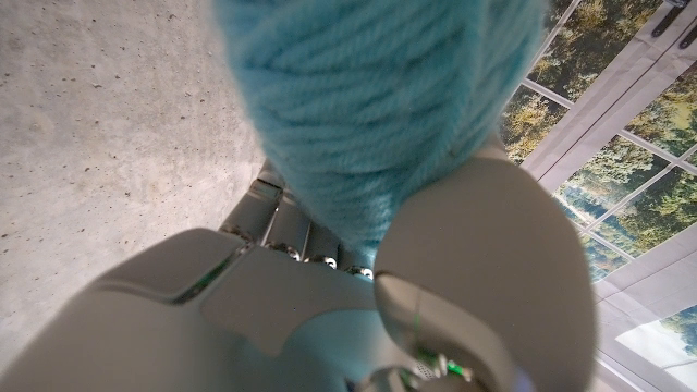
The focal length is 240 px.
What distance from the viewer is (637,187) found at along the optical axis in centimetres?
53.3

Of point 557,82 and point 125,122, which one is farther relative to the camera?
point 557,82

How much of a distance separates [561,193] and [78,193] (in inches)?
40.52

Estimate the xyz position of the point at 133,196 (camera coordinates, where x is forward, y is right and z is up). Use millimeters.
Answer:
(534, -484, 16)

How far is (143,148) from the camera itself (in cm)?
49.9

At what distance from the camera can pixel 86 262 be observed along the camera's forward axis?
517mm

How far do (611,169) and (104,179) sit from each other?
3.464 feet

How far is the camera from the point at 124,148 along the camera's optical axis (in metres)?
0.468

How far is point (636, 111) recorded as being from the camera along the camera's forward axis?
48.4 cm

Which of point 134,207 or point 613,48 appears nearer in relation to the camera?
point 613,48

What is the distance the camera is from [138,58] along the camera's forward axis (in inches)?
16.38

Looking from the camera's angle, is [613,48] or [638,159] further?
[638,159]

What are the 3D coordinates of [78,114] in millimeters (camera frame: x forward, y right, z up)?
(385, -435, 132)

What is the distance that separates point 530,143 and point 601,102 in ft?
0.434

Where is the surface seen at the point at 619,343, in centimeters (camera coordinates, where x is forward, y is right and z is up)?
(68.5, 75.3, -36.4)

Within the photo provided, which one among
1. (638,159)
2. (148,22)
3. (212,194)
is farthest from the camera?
(212,194)

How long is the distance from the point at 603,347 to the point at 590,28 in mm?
793

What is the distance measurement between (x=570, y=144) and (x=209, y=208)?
0.992 meters

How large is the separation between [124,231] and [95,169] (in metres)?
0.173

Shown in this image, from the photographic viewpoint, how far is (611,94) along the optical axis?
0.489m

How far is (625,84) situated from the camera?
0.475 m

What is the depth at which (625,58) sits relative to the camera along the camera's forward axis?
46.2 cm

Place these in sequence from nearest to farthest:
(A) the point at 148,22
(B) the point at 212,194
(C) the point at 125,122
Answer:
1. (A) the point at 148,22
2. (C) the point at 125,122
3. (B) the point at 212,194
